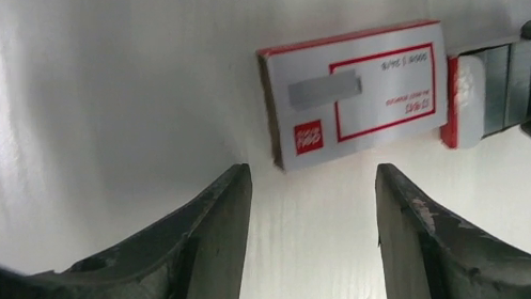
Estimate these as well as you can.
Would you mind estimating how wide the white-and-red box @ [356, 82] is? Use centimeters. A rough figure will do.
4 cm
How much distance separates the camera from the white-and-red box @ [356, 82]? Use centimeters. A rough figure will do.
15 cm
